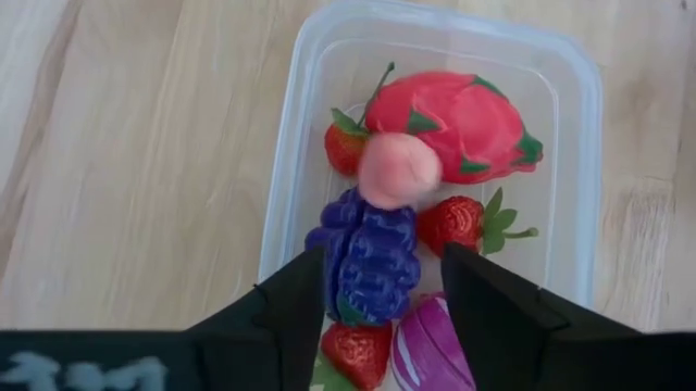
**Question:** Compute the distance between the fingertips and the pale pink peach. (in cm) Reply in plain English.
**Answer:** Distance is 3.6 cm.

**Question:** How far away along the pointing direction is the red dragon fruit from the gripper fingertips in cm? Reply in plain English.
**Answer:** 4.4 cm ahead.

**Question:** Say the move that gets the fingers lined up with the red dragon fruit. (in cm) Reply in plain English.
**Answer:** Needs 3.6 cm right and 3.6 cm up to point at the red dragon fruit.

